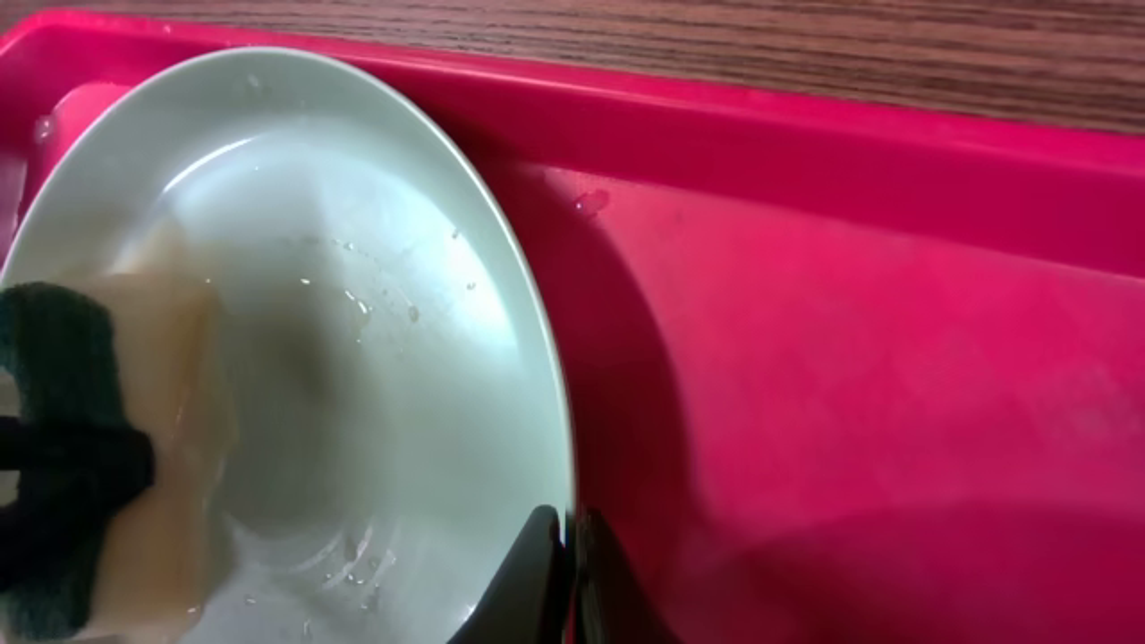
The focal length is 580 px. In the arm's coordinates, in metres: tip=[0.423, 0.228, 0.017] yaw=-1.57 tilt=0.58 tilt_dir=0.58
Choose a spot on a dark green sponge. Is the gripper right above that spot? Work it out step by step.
Dark green sponge: at (58, 333)
Spot straight below the gripper: (605, 499)
Offset right in the image ~ -0.125 m
Offset up in the image ~ 0.033 m
Image right, in the arm's axes = (cos(yaw), sin(yaw)) = (cos(-1.57), sin(-1.57)) = (0.001, -1.000)
Image up, in the arm's axes = (-sin(yaw), cos(yaw)) = (1.000, 0.001)
Move = offset right * image right + offset up * image up = -0.125 * (0.001, -1.000) + 0.033 * (1.000, 0.001) = (0.033, 0.125) m
New position = tip + move = (0.423, 0.228) + (0.033, 0.125) = (0.456, 0.353) m
Distance to move = sqrt(0.033**2 + 0.125**2) = 0.129 m
Lined up (within 0.02 m)? 0.129 >= 0.02, so no
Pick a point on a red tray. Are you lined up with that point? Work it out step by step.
Red tray: at (841, 274)
Spot straight below the gripper: (605, 499)
Offset right in the image ~ 0.044 m
Offset up in the image ~ 0.044 m
Image right, in the arm's axes = (cos(yaw), sin(yaw)) = (cos(-1.57), sin(-1.57)) = (0.001, -1.000)
Image up, in the arm's axes = (-sin(yaw), cos(yaw)) = (1.000, 0.001)
Move = offset right * image right + offset up * image up = 0.044 * (0.001, -1.000) + 0.044 * (1.000, 0.001) = (0.044, -0.044) m
New position = tip + move = (0.423, 0.228) + (0.044, -0.044) = (0.467, 0.184) m
Distance to move = sqrt(0.044**2 + (-0.044)**2) = 0.062 m
Lined up (within 0.02 m)? 0.062 >= 0.02, so no
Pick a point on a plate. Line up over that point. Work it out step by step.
Plate: at (263, 176)
Spot straight below the gripper: (605, 499)
Offset right in the image ~ -0.087 m
Offset up in the image ~ 0.073 m
Image right, in the arm's axes = (cos(yaw), sin(yaw)) = (cos(-1.57), sin(-1.57)) = (0.001, -1.000)
Image up, in the arm's axes = (-sin(yaw), cos(yaw)) = (1.000, 0.001)
Move = offset right * image right + offset up * image up = -0.087 * (0.001, -1.000) + 0.073 * (1.000, 0.001) = (0.073, 0.087) m
New position = tip + move = (0.423, 0.228) + (0.073, 0.087) = (0.496, 0.315) m
Distance to move = sqrt(0.073**2 + 0.087**2) = 0.114 m
Lined up to begin with (within 0.02 m)? 0.114 >= 0.02, so no
